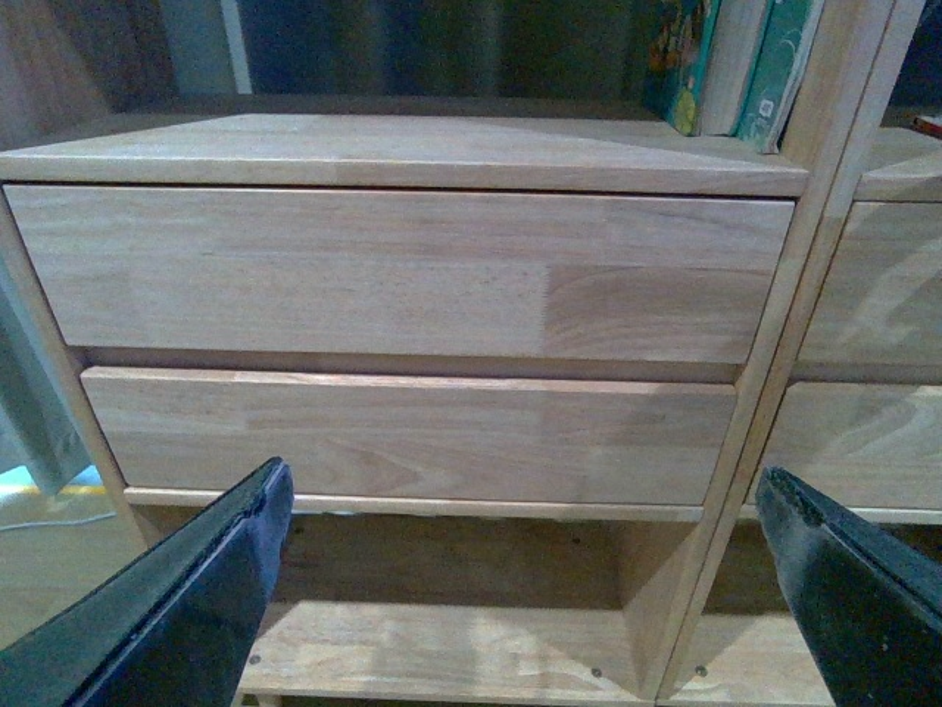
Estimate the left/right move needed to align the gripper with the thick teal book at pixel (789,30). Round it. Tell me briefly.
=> 21 cm to the right or so.
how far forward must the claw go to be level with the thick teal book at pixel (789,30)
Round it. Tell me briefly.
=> About 37 cm, forward only.
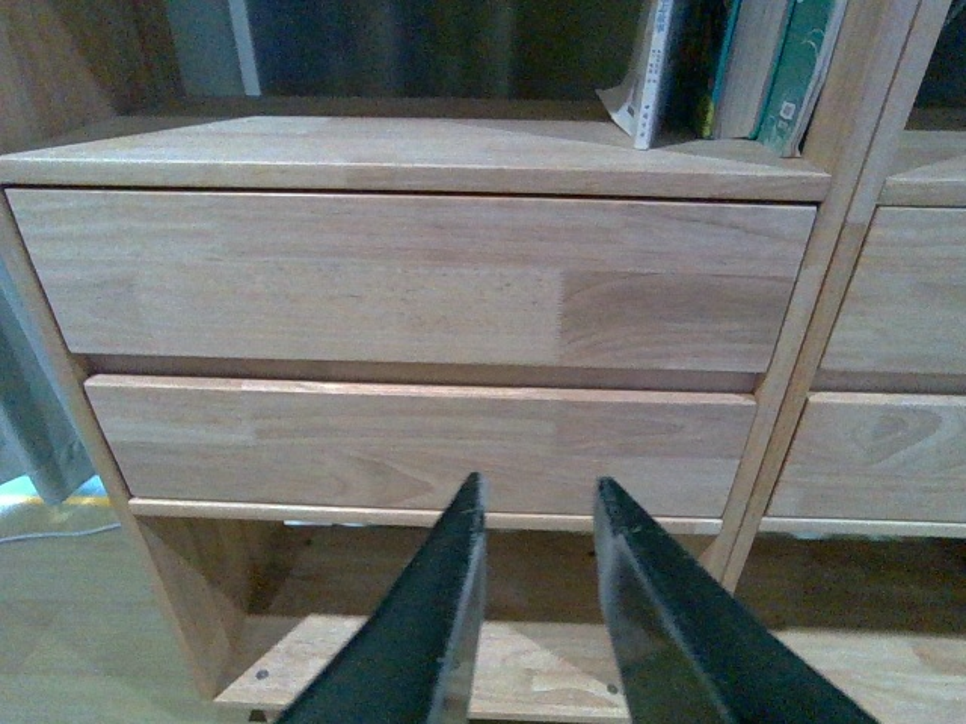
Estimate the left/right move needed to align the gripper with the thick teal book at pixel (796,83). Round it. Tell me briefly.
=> 21 cm to the right or so.
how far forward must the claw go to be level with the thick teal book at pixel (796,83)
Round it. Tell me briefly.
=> About 37 cm, forward only.
